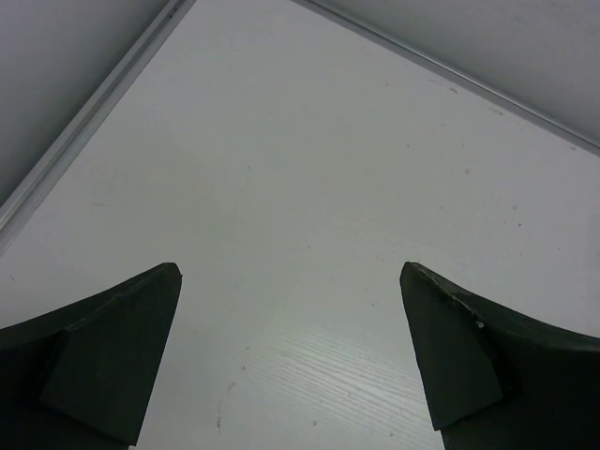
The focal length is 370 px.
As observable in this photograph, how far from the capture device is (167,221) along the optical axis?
39.8 cm

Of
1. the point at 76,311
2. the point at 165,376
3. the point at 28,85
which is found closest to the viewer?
the point at 76,311

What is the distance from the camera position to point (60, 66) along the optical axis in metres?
0.447

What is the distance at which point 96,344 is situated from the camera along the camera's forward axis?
89 mm

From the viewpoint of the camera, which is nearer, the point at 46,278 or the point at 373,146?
the point at 46,278

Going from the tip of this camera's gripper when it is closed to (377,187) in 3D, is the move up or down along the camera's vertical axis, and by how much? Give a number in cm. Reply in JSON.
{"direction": "up", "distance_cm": 7.1}

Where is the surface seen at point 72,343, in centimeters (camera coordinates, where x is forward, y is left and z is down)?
(8.0, 5.1, 2.5)

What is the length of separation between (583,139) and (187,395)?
716 millimetres

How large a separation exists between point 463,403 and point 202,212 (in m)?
0.359

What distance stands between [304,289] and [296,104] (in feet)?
0.816

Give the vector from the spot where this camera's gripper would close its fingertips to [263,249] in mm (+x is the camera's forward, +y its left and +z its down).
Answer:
(263, 37, 6)

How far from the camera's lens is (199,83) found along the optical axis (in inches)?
18.39

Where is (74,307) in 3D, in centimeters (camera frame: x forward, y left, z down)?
(9.6, 6.0, 2.0)

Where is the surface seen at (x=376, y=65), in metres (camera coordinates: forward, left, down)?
(0.551, -0.112, -0.250)

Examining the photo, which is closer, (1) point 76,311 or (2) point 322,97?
(1) point 76,311

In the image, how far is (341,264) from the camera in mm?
428

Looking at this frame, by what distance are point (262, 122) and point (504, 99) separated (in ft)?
1.352

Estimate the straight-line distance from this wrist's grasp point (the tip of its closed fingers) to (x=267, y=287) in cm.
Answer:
25.5

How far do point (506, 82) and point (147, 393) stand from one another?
70.4 cm

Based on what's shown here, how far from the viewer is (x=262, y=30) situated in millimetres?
522

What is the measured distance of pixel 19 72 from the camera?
16.13 inches

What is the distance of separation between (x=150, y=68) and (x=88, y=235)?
228 millimetres

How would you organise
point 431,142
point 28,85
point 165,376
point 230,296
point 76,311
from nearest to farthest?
point 76,311 < point 165,376 < point 230,296 < point 28,85 < point 431,142

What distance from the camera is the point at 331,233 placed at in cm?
43.8

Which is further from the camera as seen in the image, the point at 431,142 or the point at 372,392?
the point at 431,142

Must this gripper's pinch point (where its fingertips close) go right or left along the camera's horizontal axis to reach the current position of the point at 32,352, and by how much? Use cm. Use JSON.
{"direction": "left", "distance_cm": 4.5}

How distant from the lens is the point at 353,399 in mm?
381
